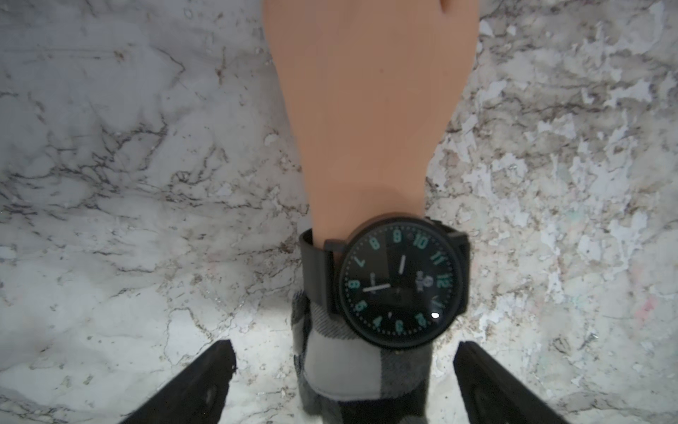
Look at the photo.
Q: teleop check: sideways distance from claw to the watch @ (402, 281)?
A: 21 mm to the right
